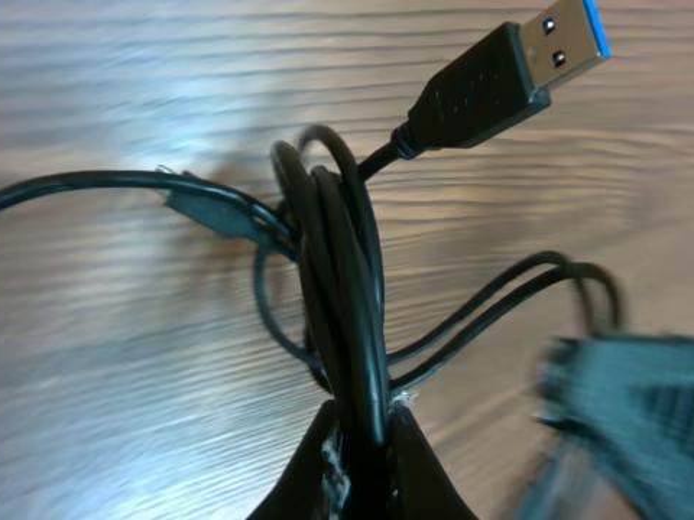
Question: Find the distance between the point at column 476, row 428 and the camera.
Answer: 28.7 cm

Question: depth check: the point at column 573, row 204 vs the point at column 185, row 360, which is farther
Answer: The point at column 573, row 204

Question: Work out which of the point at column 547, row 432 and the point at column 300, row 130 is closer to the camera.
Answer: The point at column 300, row 130

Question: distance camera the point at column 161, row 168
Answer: 18.4 cm

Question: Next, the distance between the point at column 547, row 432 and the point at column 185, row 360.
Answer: 25.5 cm

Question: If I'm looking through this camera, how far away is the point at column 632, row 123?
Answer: 31.6 cm

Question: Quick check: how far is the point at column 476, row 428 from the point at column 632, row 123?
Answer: 23.6 cm

